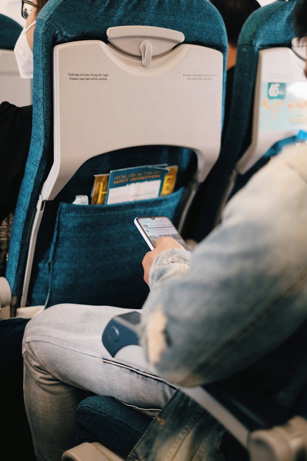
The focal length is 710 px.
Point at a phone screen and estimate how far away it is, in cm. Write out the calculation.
Location: (159, 229)
Endpoints: (136, 219), (188, 247)
Apparent size = sqrt((188 - 136)^2 + (247 - 219)^2) = 59 px
Physical size ≈ 10.0 cm
Depth = focal length * physical size / apparent size = 710 * 10.0 / 59 = 120.3 cm
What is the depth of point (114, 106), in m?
1.153
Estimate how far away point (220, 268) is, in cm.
76.1
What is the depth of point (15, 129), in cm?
121.9
